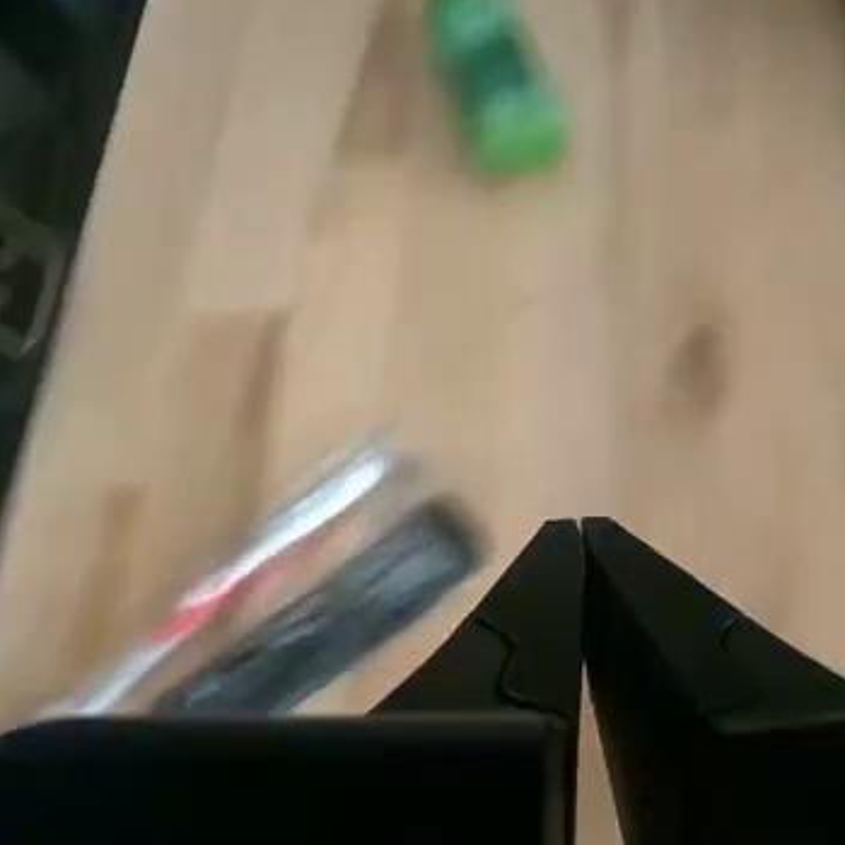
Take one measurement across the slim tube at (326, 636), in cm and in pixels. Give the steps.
Physical size ≈ 3.1 cm
Endpoints: (298, 596), (351, 671)
Size in pixels = √((351 − 298)² + (671 − 596)²) = 92 px
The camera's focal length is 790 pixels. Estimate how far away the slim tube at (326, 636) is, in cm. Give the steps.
Distance = focal length × physical size / size in pixels = 790 × 3.1 / 92 = 26.6 cm
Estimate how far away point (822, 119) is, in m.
0.324
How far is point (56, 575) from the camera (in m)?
0.285
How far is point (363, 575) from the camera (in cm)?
27.0
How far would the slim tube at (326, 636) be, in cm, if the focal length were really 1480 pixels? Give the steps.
Distance = focal length × physical size / size in pixels = 1480 × 3.1 / 92 = 49.9 cm
